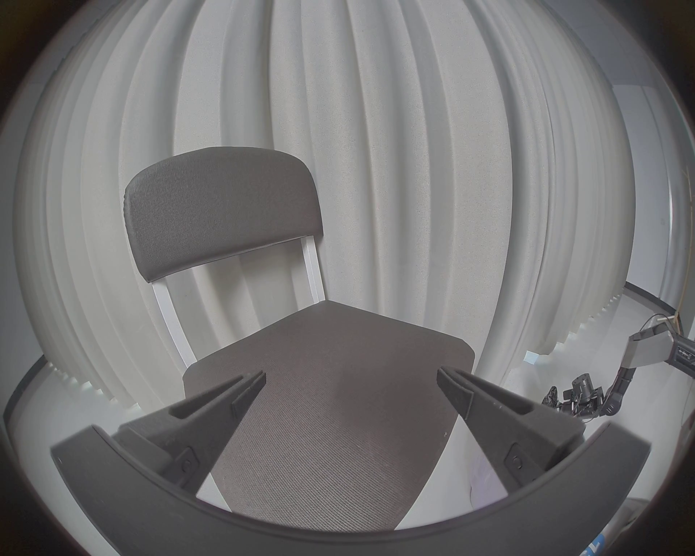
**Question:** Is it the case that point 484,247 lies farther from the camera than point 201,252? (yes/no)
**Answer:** Yes.

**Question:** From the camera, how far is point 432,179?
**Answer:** Around 289 millimeters.

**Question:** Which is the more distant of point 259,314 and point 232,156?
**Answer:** Point 259,314.

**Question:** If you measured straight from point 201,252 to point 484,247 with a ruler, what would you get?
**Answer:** Around 580 millimeters.

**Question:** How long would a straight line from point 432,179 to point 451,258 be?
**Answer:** Around 219 millimeters.

